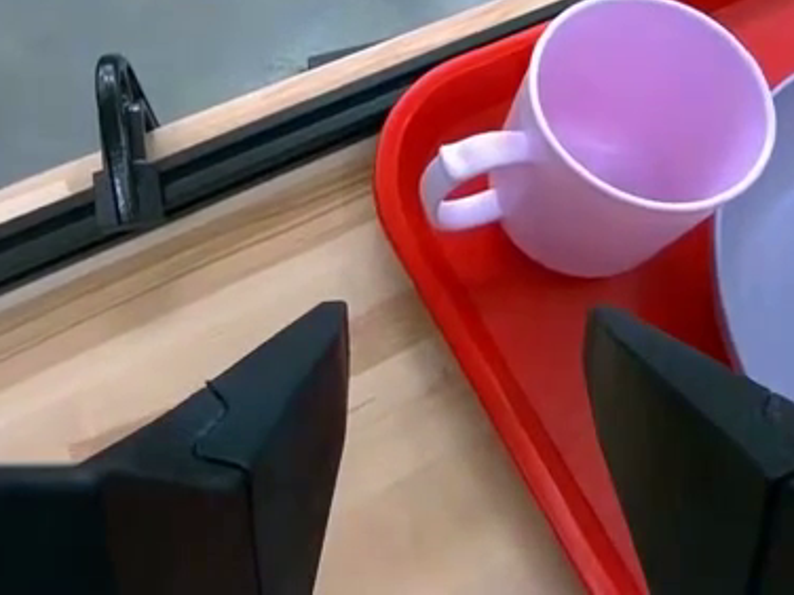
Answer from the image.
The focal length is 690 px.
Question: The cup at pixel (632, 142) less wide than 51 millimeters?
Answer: No.

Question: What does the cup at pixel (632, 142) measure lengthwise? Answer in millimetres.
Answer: ~112 millimeters.

